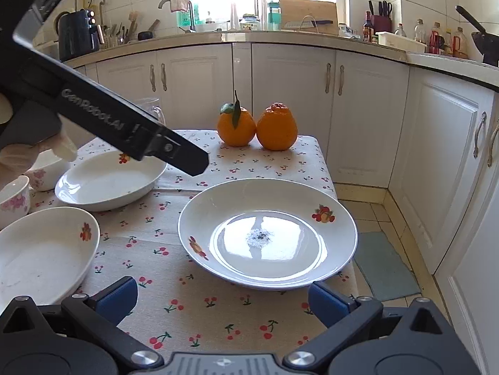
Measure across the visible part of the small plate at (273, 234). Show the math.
True size ≈ 17.2 cm
Edge pixels: (178, 228), (357, 239)
Apparent size = √((357 − 178)² + (239 − 228)²) = 179 px
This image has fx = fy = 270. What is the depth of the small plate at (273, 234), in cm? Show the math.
Distance from the camera = focal length × true size / apparent size = 270 × 17.2 / 179 = 25.9 cm
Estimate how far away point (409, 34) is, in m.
0.870
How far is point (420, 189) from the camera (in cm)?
87.6
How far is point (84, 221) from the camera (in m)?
0.279
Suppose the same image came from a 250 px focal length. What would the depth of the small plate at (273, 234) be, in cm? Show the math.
Distance from the camera = focal length × true size / apparent size = 250 × 17.2 / 179 = 24.0 cm
